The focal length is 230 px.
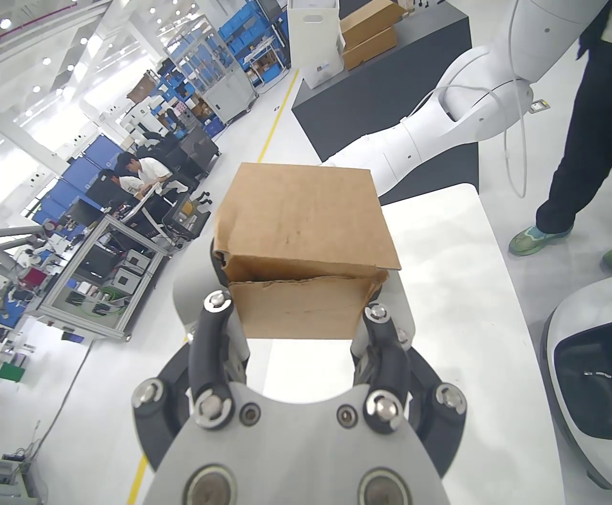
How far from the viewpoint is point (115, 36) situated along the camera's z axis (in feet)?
17.638

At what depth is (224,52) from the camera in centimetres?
526.3

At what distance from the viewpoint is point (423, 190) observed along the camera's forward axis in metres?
1.330

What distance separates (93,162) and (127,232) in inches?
144.47

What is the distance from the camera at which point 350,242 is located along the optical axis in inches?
4.12

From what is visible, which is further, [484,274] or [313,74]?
[313,74]

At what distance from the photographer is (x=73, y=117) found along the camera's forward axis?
5438 mm

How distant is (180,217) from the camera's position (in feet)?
9.799

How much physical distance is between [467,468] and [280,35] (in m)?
8.079

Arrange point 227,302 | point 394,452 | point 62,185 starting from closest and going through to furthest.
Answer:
point 394,452
point 227,302
point 62,185

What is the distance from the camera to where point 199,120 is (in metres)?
6.135

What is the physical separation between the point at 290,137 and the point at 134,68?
248.29 inches

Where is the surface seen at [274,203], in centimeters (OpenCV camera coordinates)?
(-1.3, -2.7, 12.2)

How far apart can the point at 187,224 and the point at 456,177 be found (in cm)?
299.4

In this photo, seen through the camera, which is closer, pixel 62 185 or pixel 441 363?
pixel 441 363

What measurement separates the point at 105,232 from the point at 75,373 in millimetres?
2007

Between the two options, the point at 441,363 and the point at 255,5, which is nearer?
the point at 441,363

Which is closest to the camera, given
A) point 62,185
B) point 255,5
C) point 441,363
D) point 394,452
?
point 394,452

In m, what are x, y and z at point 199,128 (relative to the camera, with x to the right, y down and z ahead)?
(-1.969, -2.519, 4.440)

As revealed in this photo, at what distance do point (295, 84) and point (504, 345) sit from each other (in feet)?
19.016

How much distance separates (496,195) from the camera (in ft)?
4.106

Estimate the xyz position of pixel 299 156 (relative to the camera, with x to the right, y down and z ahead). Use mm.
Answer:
(6, -1224, 2796)

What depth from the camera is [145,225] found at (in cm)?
303.8
